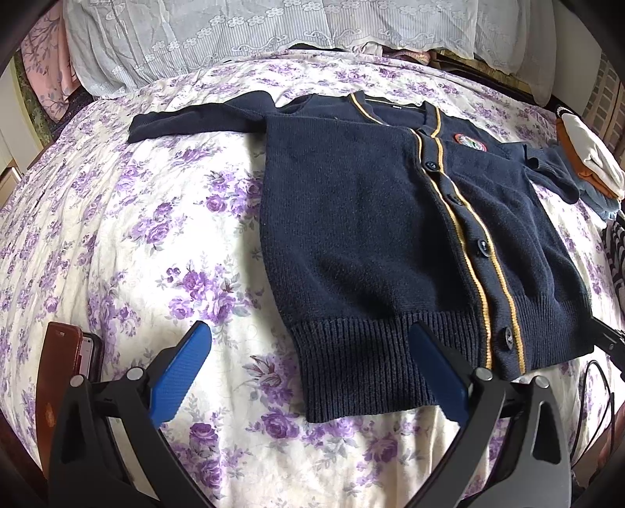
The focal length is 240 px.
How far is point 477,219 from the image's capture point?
153mm

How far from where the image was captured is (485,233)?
5.59 inches

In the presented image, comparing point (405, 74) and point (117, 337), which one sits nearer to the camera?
point (117, 337)

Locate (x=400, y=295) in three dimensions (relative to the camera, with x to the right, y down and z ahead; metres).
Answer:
(0.052, 0.022, 0.129)

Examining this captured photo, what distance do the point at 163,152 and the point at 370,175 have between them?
0.237 meters

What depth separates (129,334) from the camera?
4.46 inches

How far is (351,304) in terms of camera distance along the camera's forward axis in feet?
0.440

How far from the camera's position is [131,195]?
18.2 cm

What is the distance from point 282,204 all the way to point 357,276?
7.7 cm

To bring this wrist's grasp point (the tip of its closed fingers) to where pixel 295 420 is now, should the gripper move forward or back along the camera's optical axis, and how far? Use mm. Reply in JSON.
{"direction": "back", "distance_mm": 23}

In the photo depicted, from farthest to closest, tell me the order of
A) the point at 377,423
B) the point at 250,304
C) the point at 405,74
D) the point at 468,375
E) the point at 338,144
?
the point at 405,74
the point at 338,144
the point at 250,304
the point at 377,423
the point at 468,375

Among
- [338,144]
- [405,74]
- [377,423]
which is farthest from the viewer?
[405,74]

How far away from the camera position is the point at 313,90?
1.201 feet

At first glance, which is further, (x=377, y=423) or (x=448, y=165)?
(x=448, y=165)

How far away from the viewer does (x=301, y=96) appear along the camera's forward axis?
0.313 meters

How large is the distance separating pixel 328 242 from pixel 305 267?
25 millimetres

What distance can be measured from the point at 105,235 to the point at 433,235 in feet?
0.877

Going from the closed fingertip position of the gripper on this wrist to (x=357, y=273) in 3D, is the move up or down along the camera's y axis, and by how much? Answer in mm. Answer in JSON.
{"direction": "up", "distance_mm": 25}

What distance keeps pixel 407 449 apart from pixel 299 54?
0.749m

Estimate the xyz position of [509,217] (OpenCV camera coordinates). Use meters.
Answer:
(0.180, -0.035, 0.158)

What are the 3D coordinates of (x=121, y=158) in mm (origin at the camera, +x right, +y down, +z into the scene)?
(-269, -140, 244)

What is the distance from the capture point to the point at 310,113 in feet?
0.878

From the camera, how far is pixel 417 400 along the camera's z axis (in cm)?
9.8

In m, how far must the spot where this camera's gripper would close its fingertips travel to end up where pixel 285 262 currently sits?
0.038

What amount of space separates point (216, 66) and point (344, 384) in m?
0.735

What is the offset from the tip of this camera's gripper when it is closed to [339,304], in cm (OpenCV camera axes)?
(1.7, -0.8, 0.1)

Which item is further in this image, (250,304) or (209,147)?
(209,147)
